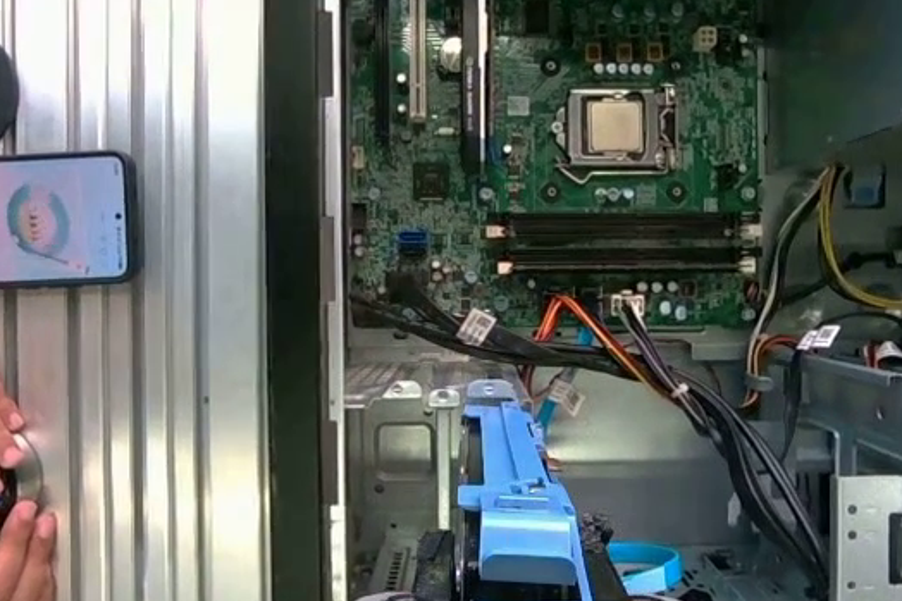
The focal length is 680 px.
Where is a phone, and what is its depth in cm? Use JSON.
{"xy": [33, 217], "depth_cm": 40.5}
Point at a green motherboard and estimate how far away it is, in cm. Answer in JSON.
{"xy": [618, 66], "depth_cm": 40.2}
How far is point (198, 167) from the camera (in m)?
0.418
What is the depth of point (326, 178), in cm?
25.3
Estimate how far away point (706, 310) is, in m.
0.409
